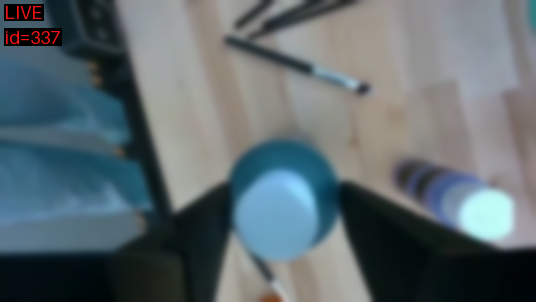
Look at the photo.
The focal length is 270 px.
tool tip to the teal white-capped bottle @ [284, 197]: 2.3 centimetres
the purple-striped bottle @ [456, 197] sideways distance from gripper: 9.2 centimetres right
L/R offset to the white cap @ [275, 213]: 0.8 centimetres left
